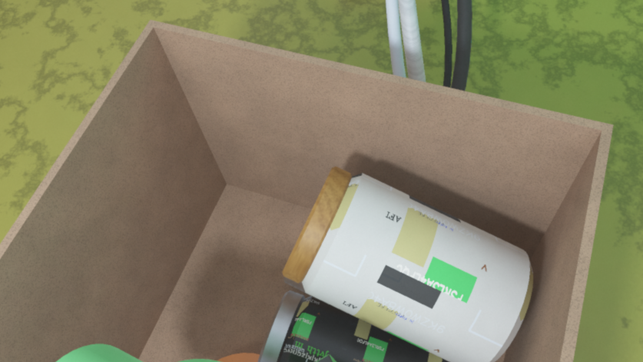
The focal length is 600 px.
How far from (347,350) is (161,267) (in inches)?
7.35

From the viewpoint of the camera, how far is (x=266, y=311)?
52.3cm

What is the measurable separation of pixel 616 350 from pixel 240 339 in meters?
0.310

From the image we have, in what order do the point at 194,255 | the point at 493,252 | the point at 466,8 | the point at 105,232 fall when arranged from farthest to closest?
the point at 194,255 → the point at 466,8 → the point at 105,232 → the point at 493,252

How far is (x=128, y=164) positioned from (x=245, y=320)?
181 millimetres

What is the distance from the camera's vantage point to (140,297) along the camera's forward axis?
488mm

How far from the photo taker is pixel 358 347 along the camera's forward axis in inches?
16.24

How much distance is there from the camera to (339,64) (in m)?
0.372

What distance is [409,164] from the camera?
17.14 inches

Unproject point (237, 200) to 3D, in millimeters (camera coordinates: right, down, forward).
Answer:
(-81, 19, 581)

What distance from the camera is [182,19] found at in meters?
0.715

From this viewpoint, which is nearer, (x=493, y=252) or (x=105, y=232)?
(x=493, y=252)

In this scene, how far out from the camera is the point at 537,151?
36.8 cm

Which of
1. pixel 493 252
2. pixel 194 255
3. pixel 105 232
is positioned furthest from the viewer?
pixel 194 255

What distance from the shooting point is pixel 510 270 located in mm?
372

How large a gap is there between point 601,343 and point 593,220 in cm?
23.1

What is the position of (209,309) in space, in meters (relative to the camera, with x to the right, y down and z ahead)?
(-0.099, 0.113, 0.529)

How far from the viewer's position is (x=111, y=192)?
0.409m

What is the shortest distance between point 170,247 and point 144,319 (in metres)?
0.063

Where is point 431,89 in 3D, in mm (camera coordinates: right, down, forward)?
(66, -55, 357)

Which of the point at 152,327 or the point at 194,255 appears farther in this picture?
the point at 194,255

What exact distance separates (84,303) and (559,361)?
30.7 centimetres

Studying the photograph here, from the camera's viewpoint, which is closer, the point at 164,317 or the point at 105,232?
the point at 105,232
